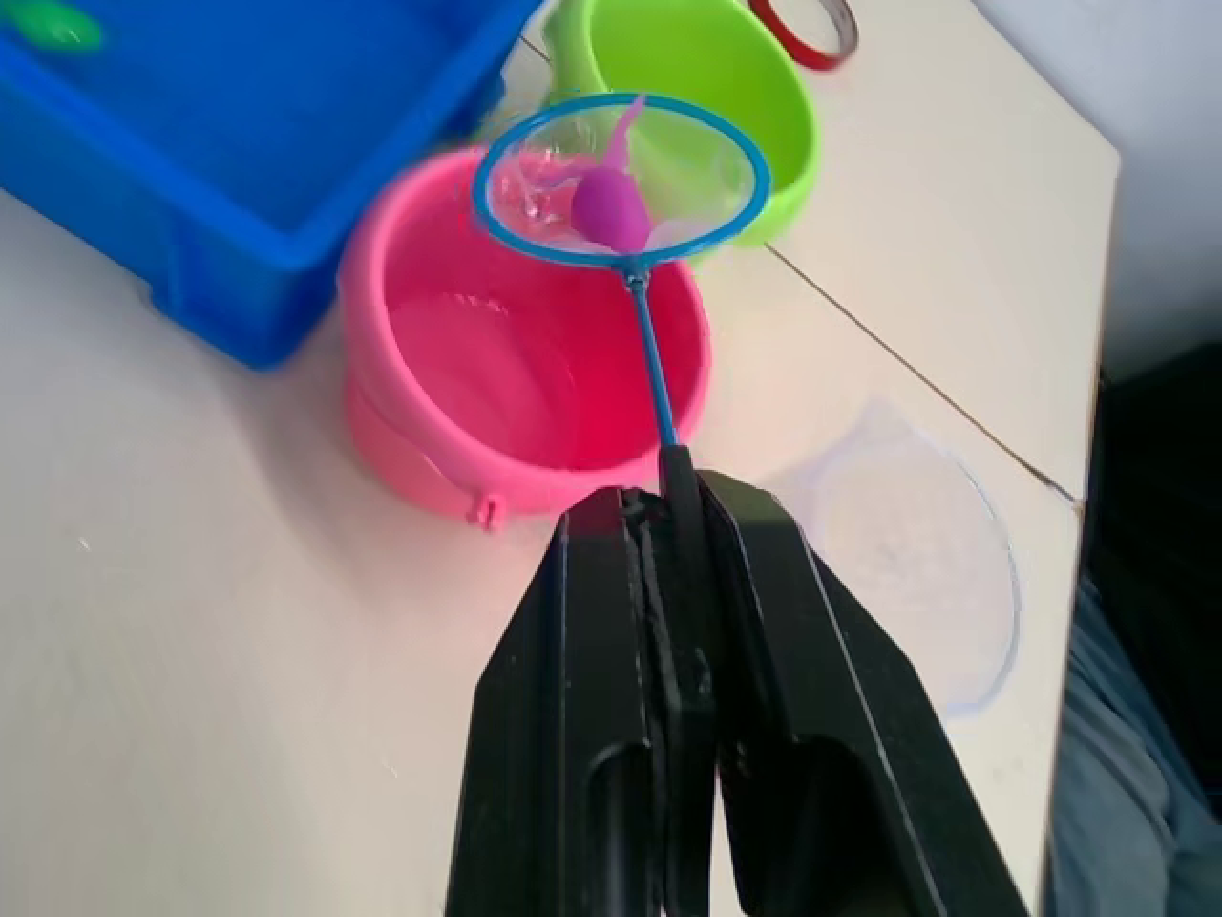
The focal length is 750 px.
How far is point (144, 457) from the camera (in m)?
0.236
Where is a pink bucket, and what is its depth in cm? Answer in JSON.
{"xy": [516, 363], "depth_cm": 29.2}
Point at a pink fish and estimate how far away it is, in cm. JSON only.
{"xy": [615, 209], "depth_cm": 19.0}
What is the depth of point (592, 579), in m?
0.068
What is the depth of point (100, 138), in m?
0.188
